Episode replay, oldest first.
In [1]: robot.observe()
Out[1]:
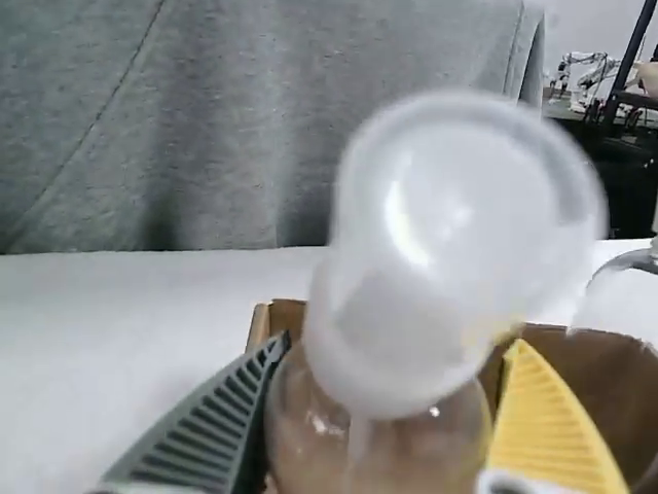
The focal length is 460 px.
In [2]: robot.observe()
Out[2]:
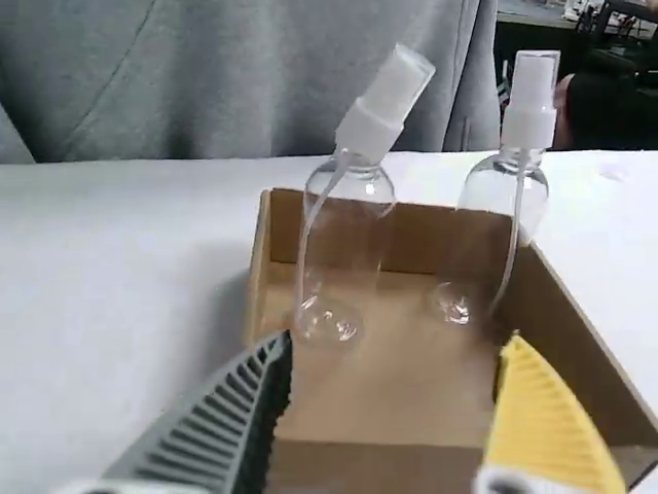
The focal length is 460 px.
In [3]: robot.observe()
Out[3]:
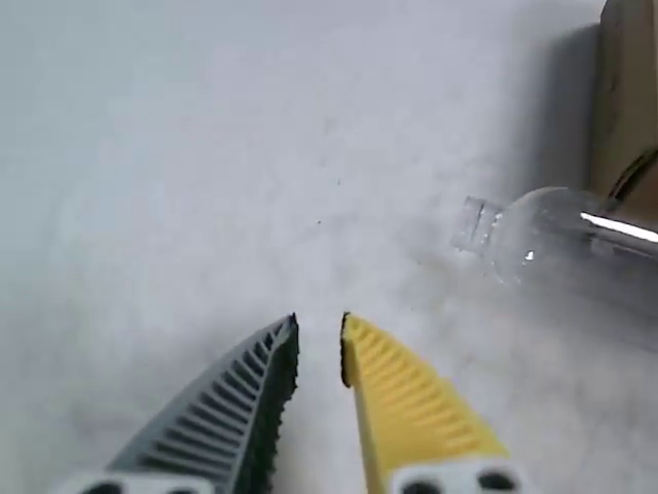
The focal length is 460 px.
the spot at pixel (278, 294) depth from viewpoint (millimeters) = 172
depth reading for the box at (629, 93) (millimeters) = 177
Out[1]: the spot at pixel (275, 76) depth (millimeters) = 261
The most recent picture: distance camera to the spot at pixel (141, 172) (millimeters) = 206
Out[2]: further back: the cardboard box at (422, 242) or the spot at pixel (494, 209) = cardboard box at (422, 242)
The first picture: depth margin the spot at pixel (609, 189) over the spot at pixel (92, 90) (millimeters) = 1061
